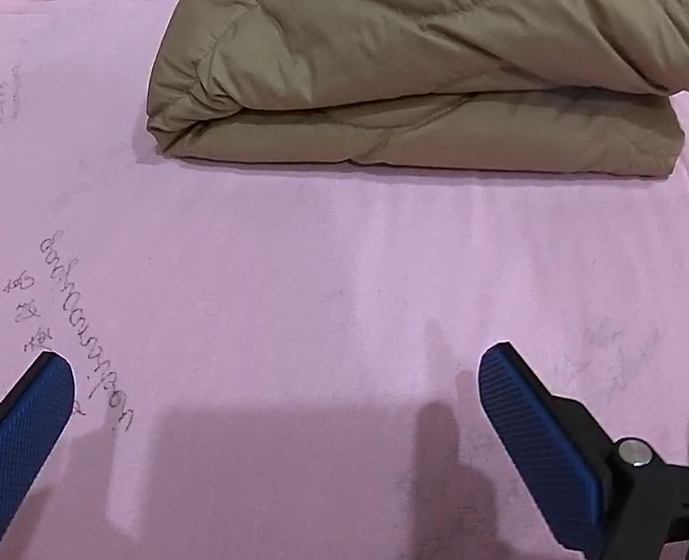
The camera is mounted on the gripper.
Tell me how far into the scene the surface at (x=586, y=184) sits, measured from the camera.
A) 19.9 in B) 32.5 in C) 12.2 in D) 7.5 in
D) 7.5 in

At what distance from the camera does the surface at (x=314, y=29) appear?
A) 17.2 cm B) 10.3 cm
A) 17.2 cm

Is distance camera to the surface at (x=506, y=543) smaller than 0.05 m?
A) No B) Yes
A) No

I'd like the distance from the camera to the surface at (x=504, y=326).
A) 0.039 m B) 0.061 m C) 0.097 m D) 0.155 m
D) 0.155 m

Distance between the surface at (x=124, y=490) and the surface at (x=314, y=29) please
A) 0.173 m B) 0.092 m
A) 0.173 m

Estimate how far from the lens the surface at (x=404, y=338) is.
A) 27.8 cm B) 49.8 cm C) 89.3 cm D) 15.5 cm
D) 15.5 cm

